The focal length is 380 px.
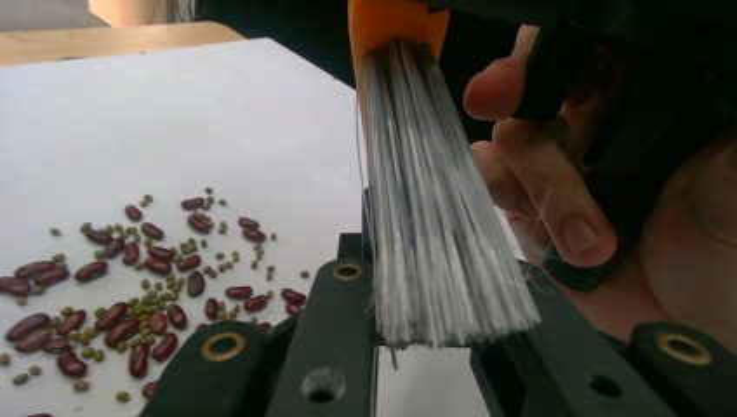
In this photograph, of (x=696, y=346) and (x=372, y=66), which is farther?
(x=372, y=66)

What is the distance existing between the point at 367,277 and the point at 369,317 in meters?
0.013

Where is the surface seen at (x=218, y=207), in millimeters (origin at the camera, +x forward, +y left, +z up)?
(277, 110, 1)

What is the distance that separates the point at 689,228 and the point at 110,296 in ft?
0.837

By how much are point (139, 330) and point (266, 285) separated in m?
0.073

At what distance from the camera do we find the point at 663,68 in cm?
8.3

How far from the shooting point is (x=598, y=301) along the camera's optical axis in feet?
0.473

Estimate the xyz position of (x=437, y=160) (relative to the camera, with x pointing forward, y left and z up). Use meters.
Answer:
(0.080, -0.014, 0.010)

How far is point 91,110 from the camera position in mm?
310

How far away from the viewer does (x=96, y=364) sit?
0.178 m

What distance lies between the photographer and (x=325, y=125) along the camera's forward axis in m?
0.420

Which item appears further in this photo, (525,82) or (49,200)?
(49,200)

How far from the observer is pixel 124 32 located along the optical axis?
456mm

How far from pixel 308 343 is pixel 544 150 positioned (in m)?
0.106

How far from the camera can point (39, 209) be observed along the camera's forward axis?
0.227m

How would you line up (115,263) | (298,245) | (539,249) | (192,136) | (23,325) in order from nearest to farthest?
(539,249) → (23,325) → (115,263) → (298,245) → (192,136)

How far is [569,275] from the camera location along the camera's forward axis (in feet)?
0.464

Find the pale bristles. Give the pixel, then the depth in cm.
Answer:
(438, 226), 7.1 cm
